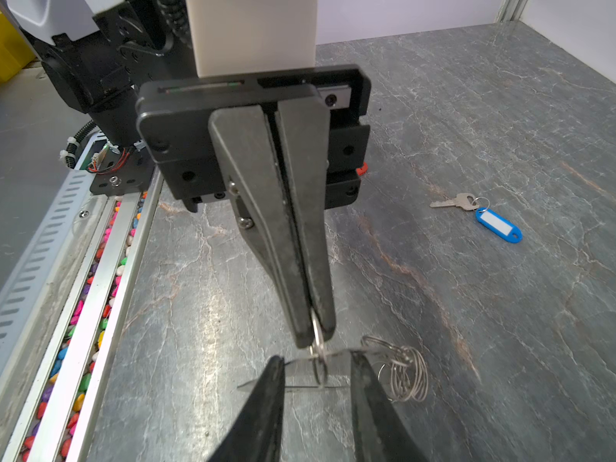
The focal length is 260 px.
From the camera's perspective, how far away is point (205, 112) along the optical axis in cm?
10.0

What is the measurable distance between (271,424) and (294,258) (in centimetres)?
4.6

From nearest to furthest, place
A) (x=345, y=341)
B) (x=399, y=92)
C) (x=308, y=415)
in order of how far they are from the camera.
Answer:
(x=308, y=415), (x=345, y=341), (x=399, y=92)

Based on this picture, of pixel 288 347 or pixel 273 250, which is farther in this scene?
pixel 288 347

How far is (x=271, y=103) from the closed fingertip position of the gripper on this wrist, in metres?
0.097

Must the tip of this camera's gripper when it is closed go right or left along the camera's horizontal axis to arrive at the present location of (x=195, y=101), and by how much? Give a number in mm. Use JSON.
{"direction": "left", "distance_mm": 46}

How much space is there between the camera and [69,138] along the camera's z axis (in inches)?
16.31

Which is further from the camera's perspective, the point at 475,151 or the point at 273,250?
the point at 475,151

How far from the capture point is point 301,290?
3.35 inches

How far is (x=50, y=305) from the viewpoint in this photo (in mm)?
266

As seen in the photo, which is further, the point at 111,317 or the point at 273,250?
the point at 111,317

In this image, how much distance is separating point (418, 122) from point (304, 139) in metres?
0.342

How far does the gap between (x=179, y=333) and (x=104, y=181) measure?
23.4 cm

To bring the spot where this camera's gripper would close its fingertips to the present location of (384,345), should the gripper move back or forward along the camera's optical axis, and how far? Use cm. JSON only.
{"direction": "forward", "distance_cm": 12.4}

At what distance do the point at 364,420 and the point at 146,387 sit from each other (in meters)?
0.222

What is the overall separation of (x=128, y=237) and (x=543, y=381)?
1.373 ft

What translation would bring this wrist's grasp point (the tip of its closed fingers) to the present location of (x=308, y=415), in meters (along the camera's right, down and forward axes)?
(-0.001, 0.082, 0.103)

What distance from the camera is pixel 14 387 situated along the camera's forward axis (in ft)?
0.754

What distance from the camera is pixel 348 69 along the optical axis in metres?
0.121

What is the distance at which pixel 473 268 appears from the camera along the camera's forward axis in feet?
0.816

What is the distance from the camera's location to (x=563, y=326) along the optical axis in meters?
0.215

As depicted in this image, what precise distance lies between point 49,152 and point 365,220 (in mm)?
474

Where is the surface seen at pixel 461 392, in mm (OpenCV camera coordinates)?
(117, 115, 198)

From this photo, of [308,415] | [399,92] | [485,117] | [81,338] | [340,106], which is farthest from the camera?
[399,92]

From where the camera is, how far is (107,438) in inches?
8.03

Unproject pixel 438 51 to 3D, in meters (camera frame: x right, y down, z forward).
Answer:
(0.256, -0.331, 0.488)

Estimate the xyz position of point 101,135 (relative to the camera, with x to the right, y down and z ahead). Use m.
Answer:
(-0.325, -0.142, 0.416)
